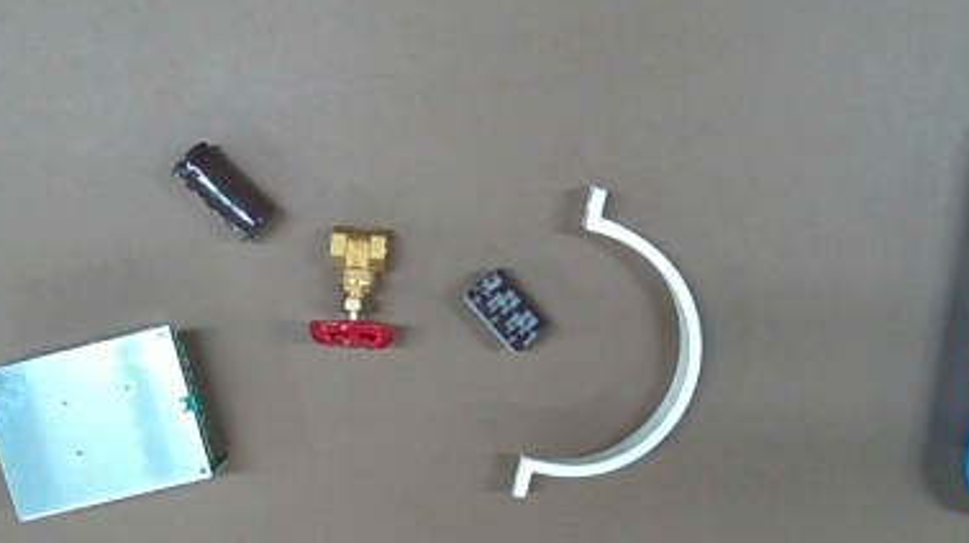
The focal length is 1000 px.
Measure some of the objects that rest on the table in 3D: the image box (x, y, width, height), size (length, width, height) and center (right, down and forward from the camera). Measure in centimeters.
1. black cylindrical capacitor: [172, 141, 105, 100]; [6.3, 2.8, 2.6]; [-15.6, -5.0, 60.7] cm

